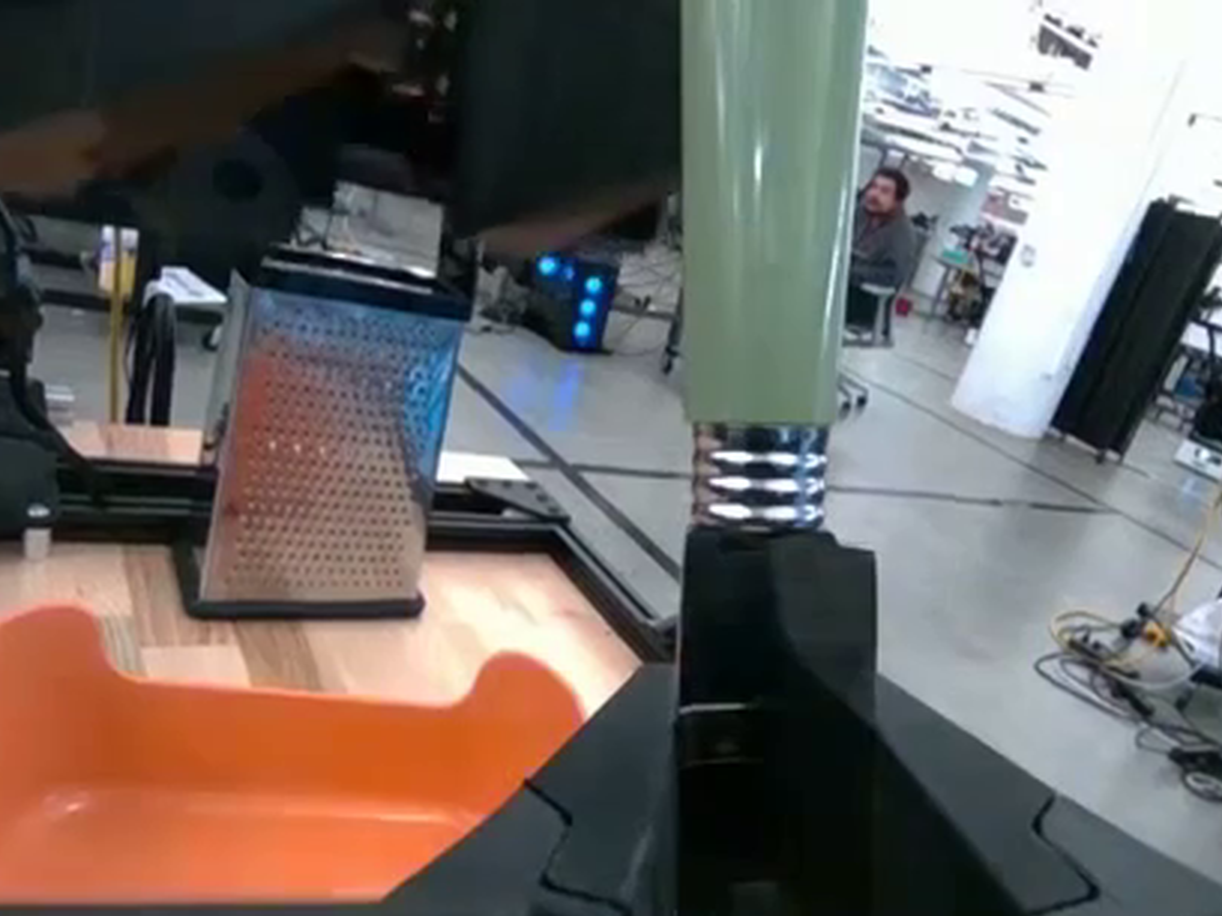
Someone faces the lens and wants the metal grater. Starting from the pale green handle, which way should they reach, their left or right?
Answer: right
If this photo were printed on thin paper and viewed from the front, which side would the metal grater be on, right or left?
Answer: left
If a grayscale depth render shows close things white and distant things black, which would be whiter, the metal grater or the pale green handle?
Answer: the pale green handle
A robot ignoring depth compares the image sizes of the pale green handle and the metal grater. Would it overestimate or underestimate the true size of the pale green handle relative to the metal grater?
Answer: overestimate
